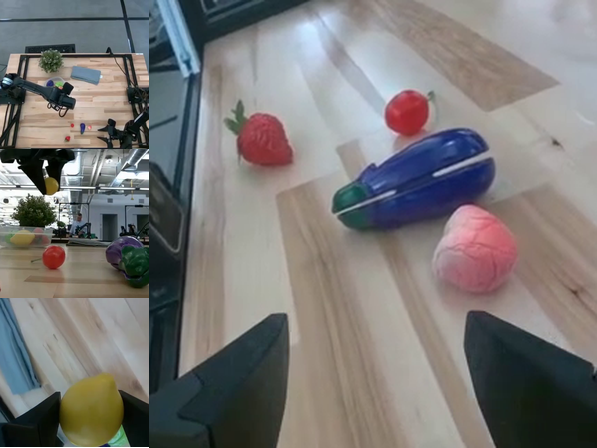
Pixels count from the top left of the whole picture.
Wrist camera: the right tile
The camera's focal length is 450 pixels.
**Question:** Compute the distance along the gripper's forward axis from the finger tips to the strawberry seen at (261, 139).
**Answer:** About 185 millimeters, forward only.

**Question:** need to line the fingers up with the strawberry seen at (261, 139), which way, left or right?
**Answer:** It's left for the strawberry seen at (261, 139).

